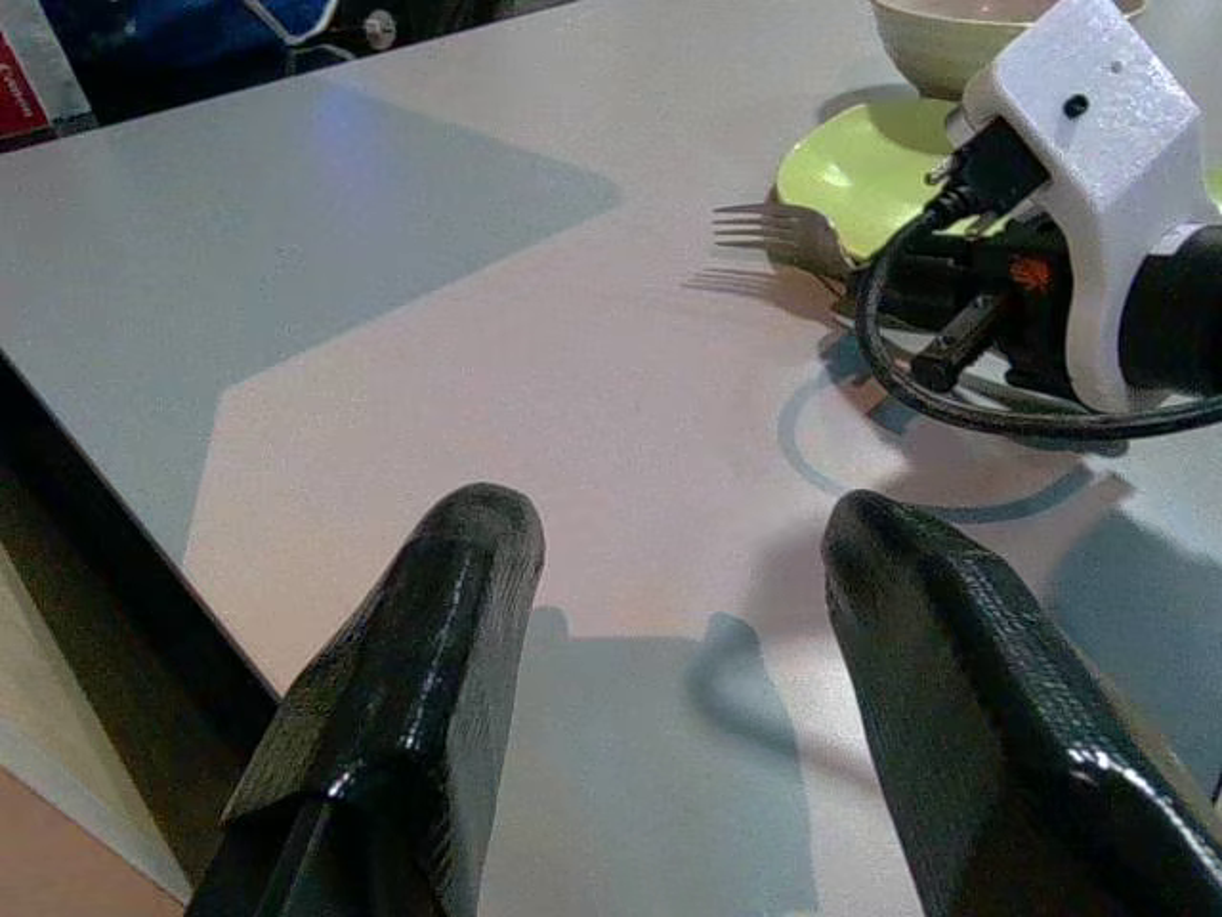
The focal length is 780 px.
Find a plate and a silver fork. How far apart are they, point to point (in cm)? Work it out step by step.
Plate: pixel (860, 167), depth ≈ 41.5 cm
Silver fork: pixel (799, 237), depth ≈ 35.1 cm
Difference in the image plane ≈ 7.3 cm
Depth difference = 41.5 − 35.1 = 6.4 cm
Straight-line distance = √(difference in the image plane² + depth difference²) = √(7.3² + 6.4²) = 9.7 cm
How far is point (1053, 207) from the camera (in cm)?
19.5
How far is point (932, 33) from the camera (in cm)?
43.8
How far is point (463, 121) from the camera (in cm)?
51.6
